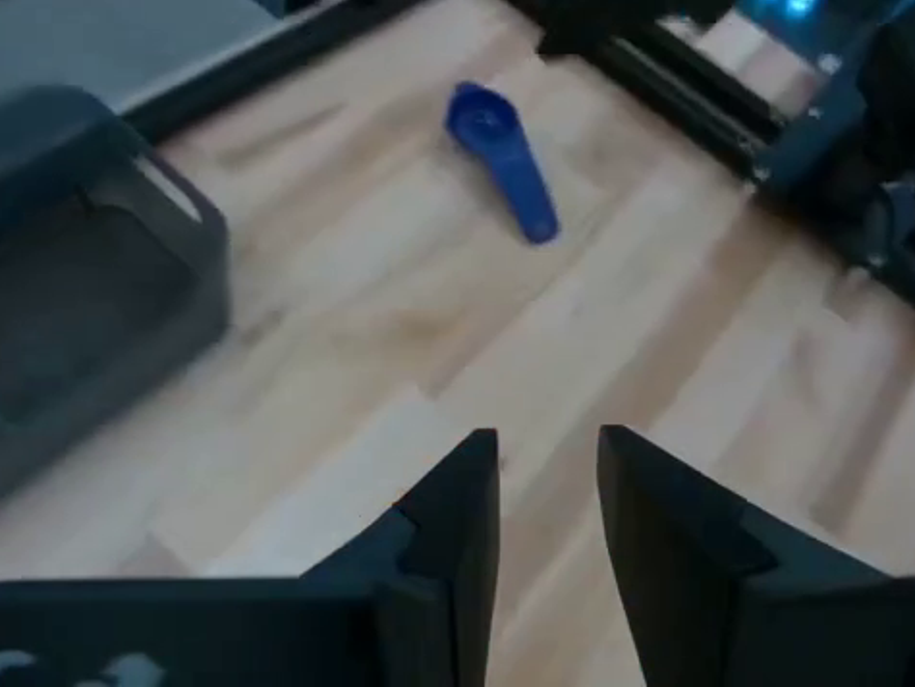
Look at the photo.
To reach the basket at [31, 311] in this image, which way should the royal blue cup go vertically? down
Is the basket at [31, 311] found to the left or right of the royal blue cup in this wrist-cam image? left
